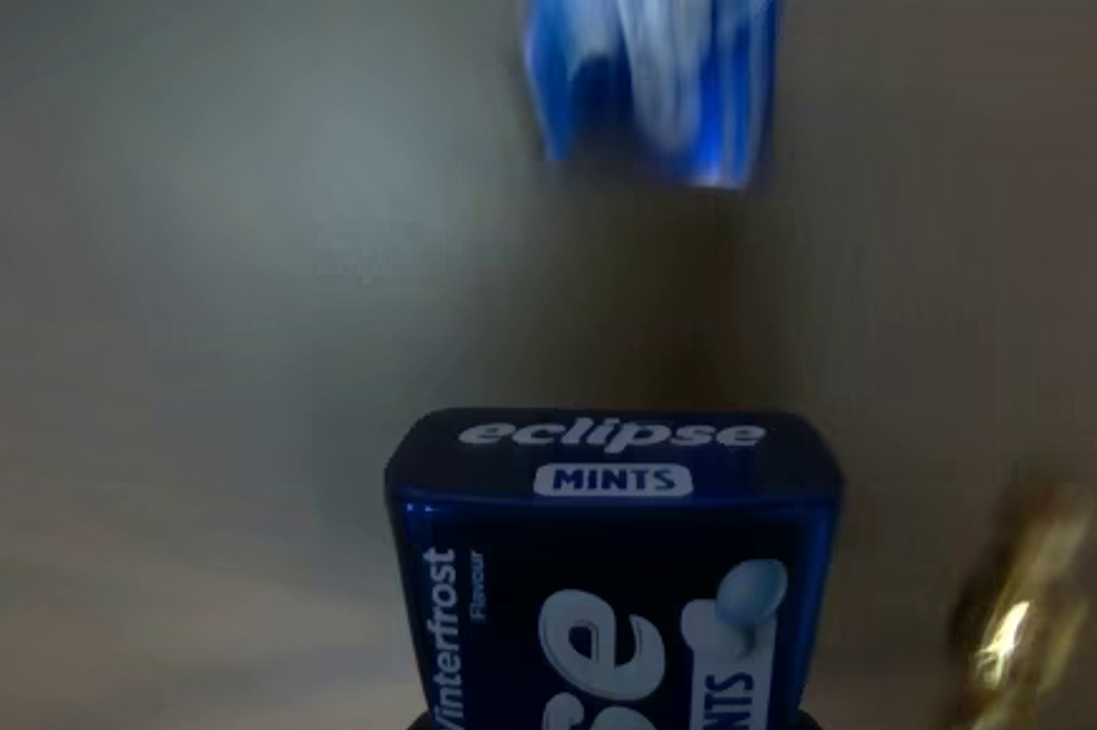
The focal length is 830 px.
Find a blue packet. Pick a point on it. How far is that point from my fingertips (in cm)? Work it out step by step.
Where the fingertips would meet: pixel (632, 714), depth ≈ 9.9 cm
Blue packet: pixel (647, 66), depth ≈ 13.1 cm
Forward = object depth - fingertip depth = 13.1 - 9.9 = 3.2 cm
Right of the fingertips ≈ 0.3 cm
Down from the fingertips ≈ -9.3 cm
Straight-line distance = sqrt(forward^2 + right^2 + down^2) = sqrt(3.2^2 + 0.3^2 + (-9.3)^2) = 9.8 cm
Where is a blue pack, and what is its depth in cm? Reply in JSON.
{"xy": [615, 537], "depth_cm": 6.5}
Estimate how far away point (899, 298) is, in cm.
14.9
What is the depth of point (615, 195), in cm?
14.2
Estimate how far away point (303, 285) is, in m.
0.143
